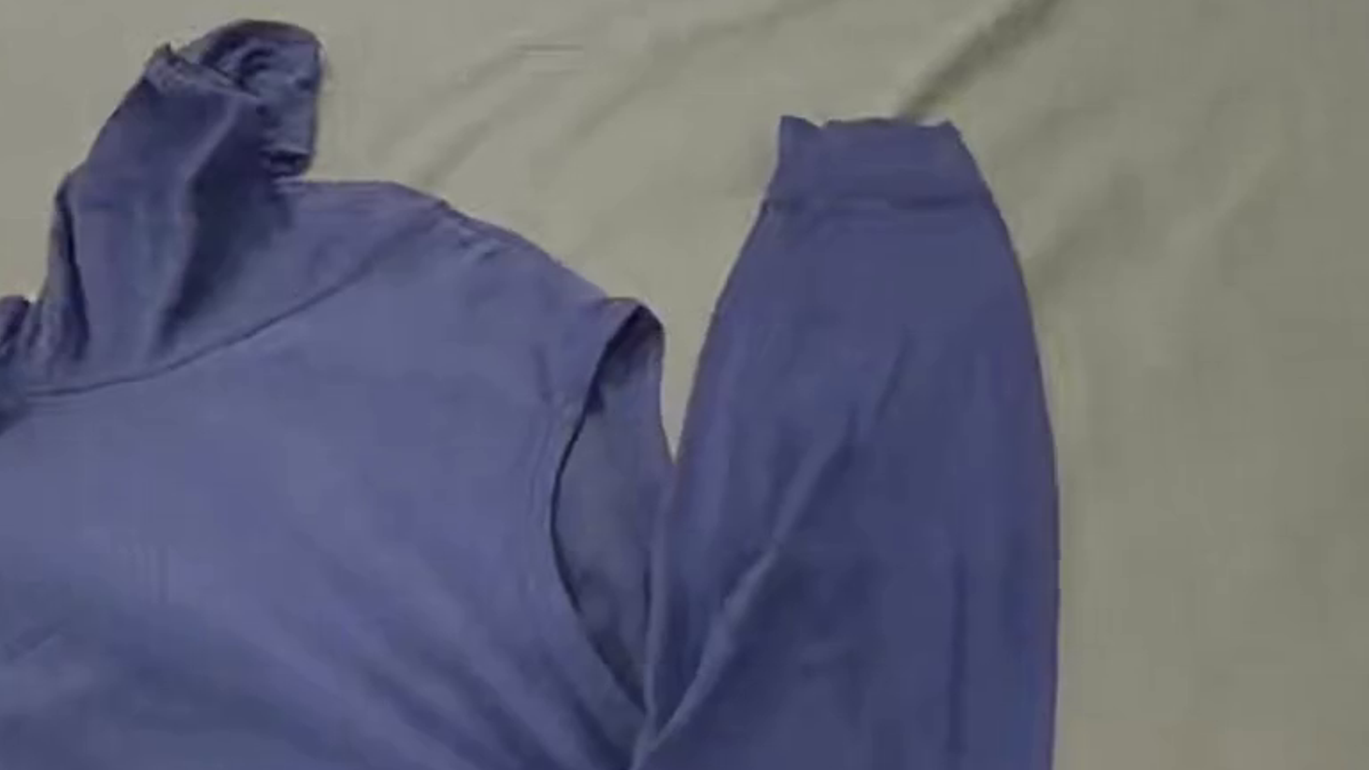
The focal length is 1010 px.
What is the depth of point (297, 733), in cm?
26.9
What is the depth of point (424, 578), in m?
0.299
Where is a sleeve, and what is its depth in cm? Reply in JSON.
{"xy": [852, 486], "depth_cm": 31.0}
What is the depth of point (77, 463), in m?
0.323
